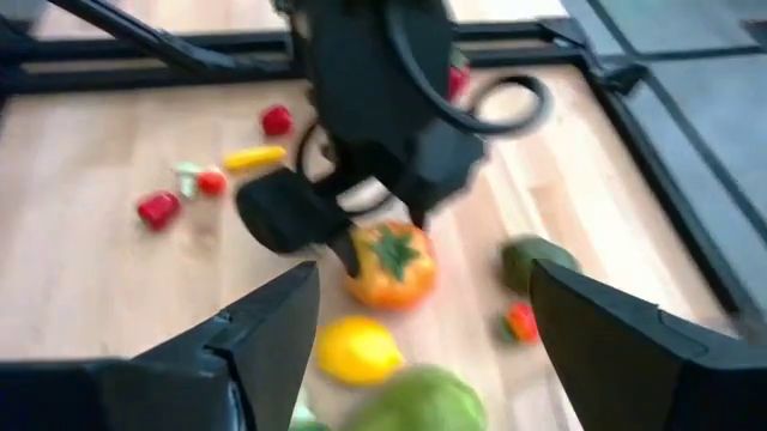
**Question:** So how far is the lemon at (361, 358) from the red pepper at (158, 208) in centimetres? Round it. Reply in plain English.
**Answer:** It's about 23 cm.

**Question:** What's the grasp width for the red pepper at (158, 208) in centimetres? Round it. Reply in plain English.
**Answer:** 3 cm wide.

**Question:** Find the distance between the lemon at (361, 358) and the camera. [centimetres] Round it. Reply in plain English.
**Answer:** 29 cm from the camera.

